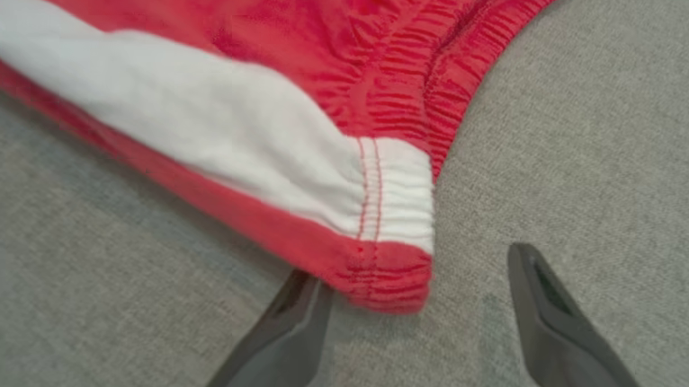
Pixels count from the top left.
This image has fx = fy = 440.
Weighing the point at column 139, row 312 against the shorts near column 234, row 35 for camera distance, the nearer is the point at column 139, row 312.
The camera is separated from the point at column 90, row 197 by 0.127 meters.
The range from the camera to the point at column 124, row 300 is 0.112 meters.
Of the point at column 430, row 356 and the point at column 673, row 24, the camera is farther from the point at column 673, row 24.
The 3D distance between the point at column 124, row 300 and the point at column 673, row 24 comes to 0.227 meters.
The 3D distance between the shorts near column 234, row 35 and the point at column 421, row 344 comes to 0.104 meters.
From the viewpoint of this photo, the point at column 181, row 271 is 0.115 meters away.
The distance from the camera to the point at column 421, row 344 is 0.104 meters.
